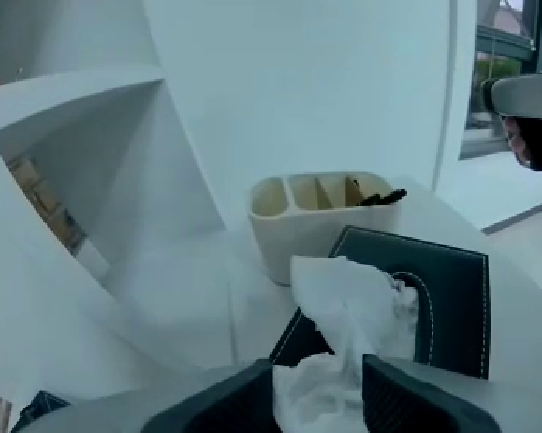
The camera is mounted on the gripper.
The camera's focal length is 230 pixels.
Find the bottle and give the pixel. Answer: I don't see the bottle anywhere in the frame.
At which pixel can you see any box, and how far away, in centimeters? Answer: (x=446, y=294), 12 cm
